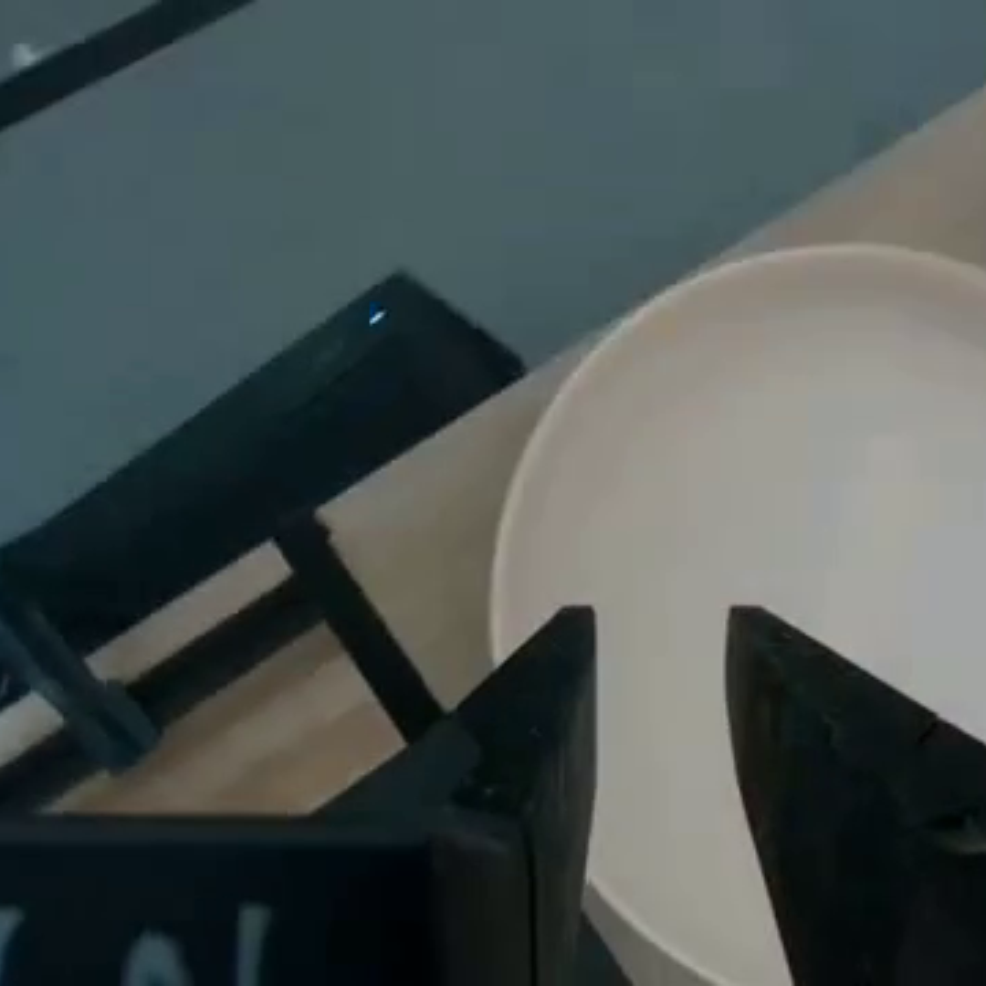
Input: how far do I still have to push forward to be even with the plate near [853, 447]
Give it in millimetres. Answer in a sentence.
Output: Ignoring sideways offset, the plate near [853, 447] is ahead of the fingertips along the approach axis by 129 mm.
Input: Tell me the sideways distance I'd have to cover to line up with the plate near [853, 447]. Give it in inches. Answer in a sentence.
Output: The lateral offset of the plate near [853, 447] from the gripper fingertips is 2.3 in right.
